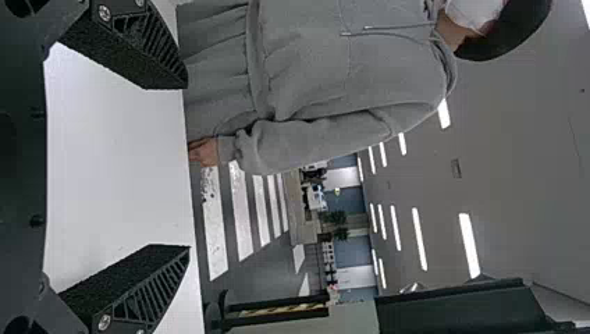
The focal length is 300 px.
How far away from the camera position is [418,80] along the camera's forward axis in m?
0.70

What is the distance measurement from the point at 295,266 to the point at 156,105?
6.59m

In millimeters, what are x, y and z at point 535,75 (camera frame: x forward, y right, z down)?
(2321, 1823, -698)

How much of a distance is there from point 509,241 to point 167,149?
341.5cm

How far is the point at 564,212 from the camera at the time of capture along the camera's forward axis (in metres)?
2.21

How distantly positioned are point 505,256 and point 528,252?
1.324ft

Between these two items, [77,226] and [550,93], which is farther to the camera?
[550,93]

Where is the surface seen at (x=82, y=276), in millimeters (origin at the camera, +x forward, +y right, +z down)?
(338, -245, 125)

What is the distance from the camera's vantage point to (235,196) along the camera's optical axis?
327.8 cm

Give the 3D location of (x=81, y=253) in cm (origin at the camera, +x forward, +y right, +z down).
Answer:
(34.0, -24.8, 10.0)

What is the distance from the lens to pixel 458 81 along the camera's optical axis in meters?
3.58

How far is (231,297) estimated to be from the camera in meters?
2.71

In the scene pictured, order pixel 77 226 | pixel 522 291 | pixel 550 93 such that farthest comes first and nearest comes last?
pixel 550 93 → pixel 522 291 → pixel 77 226

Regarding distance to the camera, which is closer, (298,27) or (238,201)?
(298,27)

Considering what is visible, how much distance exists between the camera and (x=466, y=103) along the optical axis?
3.44m

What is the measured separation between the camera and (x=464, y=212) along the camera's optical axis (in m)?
3.93

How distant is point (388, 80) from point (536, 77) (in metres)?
2.33

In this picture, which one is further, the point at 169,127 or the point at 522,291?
the point at 522,291

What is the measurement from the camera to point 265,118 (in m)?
0.75

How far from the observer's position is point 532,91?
2.37m

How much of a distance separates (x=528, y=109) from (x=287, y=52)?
2597 mm

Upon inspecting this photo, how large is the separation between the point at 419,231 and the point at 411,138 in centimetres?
190.3

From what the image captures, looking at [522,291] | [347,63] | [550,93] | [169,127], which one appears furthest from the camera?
[550,93]
